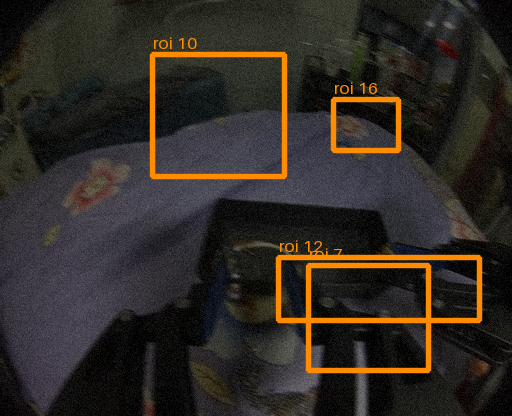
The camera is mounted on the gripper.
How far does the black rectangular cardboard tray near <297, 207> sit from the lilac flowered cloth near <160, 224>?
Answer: 162mm
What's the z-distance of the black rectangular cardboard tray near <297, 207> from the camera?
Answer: 217mm
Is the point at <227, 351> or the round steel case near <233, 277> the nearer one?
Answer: The round steel case near <233, 277>
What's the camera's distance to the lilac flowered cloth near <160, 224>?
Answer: 215mm
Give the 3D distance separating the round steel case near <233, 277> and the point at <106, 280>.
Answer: 180mm
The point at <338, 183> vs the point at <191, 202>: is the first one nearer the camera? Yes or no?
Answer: No
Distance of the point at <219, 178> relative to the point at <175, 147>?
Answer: 152mm
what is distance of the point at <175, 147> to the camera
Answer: 346mm
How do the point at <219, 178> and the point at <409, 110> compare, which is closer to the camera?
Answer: The point at <219, 178>
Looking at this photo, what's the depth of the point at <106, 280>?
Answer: 175mm
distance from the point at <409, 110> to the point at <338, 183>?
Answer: 2534mm
